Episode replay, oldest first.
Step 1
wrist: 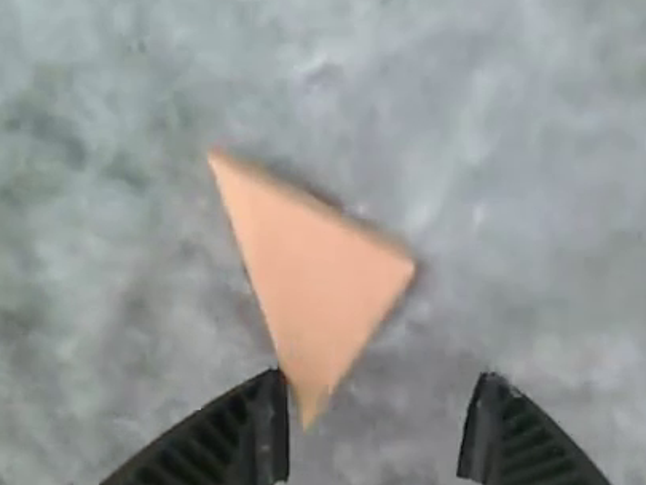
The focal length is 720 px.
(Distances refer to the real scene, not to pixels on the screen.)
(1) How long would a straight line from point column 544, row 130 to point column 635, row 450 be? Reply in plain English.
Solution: As the crow flies, point column 544, row 130 to point column 635, row 450 is 7.1 cm.
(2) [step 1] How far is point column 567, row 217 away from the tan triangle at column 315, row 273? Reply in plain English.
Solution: As the crow flies, point column 567, row 217 to the tan triangle at column 315, row 273 is 4.5 cm.
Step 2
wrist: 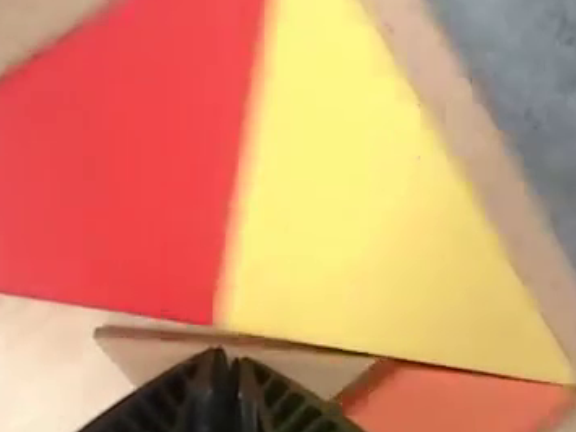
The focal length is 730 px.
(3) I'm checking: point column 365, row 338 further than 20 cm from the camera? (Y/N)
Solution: N
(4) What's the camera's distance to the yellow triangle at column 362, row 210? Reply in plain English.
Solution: Along the camera's viewing axis, the yellow triangle at column 362, row 210 is 13.3 cm out.
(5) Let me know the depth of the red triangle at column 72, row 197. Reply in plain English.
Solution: Looking through the camera, the red triangle at column 72, row 197 is about 12.3 cm away.
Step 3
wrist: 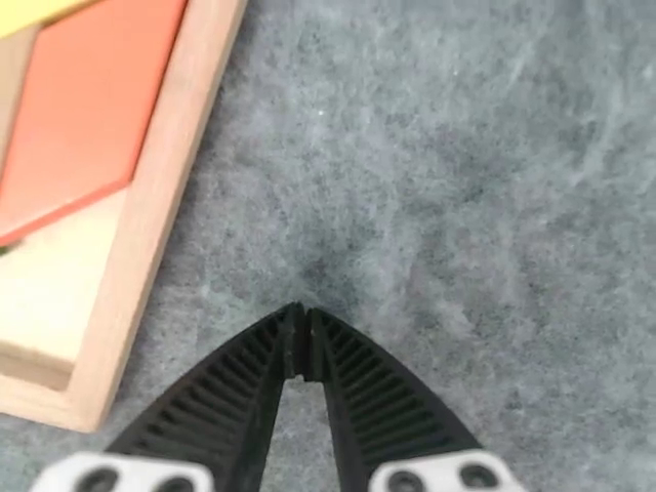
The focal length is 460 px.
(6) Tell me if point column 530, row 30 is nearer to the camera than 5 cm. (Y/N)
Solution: N
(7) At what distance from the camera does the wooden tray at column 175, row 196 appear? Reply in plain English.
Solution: The distance between the lens and the wooden tray at column 175, row 196 is 11.1 cm.
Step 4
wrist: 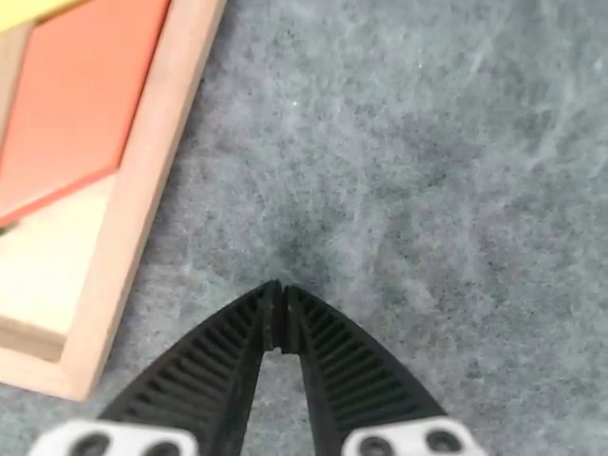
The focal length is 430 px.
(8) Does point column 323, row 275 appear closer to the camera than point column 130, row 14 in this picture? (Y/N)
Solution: N
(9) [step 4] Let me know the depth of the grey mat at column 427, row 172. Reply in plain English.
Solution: The grey mat at column 427, row 172 appears at a camera distance of 12.1 cm.
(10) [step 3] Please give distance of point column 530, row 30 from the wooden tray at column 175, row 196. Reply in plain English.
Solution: distance from point column 530, row 30 to the wooden tray at column 175, row 196 is roughly 9.6 cm
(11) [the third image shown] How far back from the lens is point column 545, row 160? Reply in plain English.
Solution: Along the camera's viewing axis, point column 545, row 160 is 12.1 cm out.
